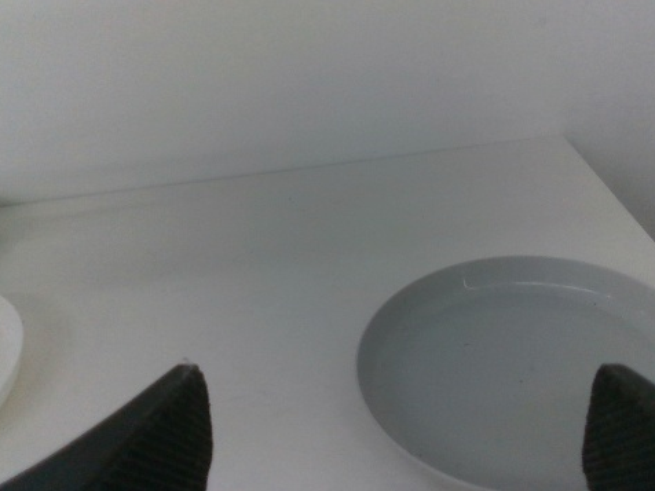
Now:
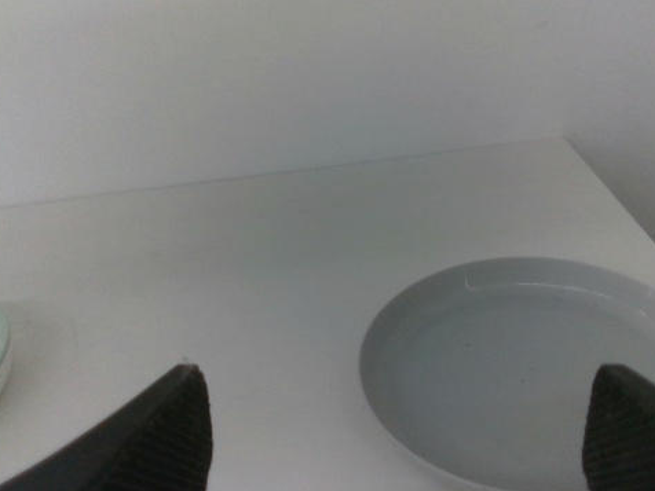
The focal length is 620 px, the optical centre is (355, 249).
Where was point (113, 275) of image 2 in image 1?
[111, 275]
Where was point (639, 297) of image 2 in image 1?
[638, 296]
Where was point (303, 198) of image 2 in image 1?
[302, 197]
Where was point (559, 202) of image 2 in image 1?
[558, 201]
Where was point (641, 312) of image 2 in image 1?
[641, 312]
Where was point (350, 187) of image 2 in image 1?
[349, 186]
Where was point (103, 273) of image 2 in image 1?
[102, 272]
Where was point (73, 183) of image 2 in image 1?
[71, 182]
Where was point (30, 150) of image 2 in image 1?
[28, 149]
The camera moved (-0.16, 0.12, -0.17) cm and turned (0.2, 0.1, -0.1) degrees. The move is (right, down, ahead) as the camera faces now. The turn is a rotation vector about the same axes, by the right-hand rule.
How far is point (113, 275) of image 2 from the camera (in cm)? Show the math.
Match in image 1: (111, 275)
Lens distortion: small
With the camera's turn undone = (111, 275) rotated by (-0.2, -0.1, 0.1) degrees = (110, 277)
Parallax in x = 110 - 113 = -3 px, too small to triangulate
Estimated depth: about 49.6 cm
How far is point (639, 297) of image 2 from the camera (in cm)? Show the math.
Match in image 1: (638, 296)
Lens distortion: small
With the camera's turn undone = (638, 296) rotated by (-0.2, -0.1, 0.1) degrees = (637, 299)
Parallax in x = 637 - 639 = -2 px, too small to triangulate
Estimated depth: about 37.9 cm
